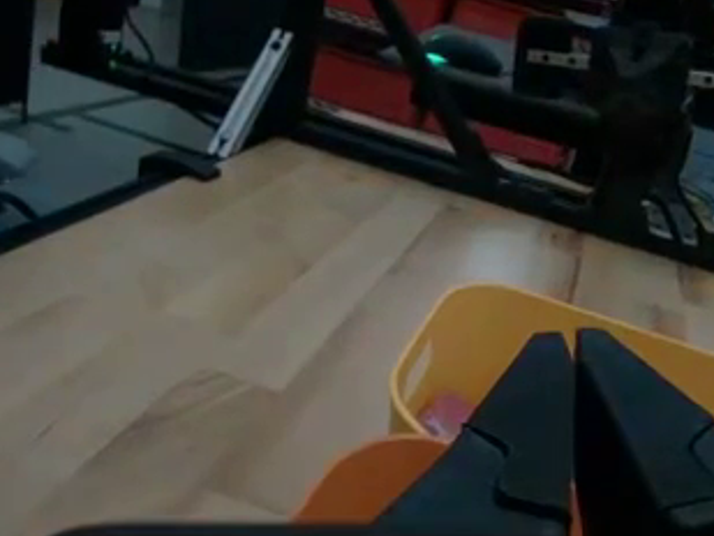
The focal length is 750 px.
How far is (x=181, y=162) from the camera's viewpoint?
2.137ft

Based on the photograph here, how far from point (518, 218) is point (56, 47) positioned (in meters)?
0.533

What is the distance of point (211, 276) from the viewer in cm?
50.0

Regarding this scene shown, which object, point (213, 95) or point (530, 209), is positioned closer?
point (530, 209)

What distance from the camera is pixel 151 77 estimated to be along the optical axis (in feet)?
2.773

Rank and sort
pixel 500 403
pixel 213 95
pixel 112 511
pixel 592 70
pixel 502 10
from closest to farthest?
pixel 500 403 → pixel 112 511 → pixel 592 70 → pixel 213 95 → pixel 502 10

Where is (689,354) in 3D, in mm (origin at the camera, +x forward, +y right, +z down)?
(344, 161, 42)

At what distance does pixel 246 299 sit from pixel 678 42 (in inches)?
13.41

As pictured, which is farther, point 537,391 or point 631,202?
point 631,202

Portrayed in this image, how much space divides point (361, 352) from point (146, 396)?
124 mm

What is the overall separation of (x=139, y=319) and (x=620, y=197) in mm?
473

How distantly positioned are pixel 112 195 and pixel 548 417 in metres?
0.551

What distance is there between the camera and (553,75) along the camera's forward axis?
555 millimetres

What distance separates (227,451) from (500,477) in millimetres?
304

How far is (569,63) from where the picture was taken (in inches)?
21.69

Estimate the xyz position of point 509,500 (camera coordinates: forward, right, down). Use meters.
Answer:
(0.060, 0.012, 0.019)

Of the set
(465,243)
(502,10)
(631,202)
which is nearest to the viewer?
(465,243)

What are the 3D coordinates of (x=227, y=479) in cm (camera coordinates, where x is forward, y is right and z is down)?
(33.8, -5.3, 9.0)

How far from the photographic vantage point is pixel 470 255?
2.019 ft

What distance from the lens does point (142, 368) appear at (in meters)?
0.398

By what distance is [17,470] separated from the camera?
1.068 feet

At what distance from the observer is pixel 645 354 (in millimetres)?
352

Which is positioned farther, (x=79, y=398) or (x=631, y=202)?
(x=631, y=202)
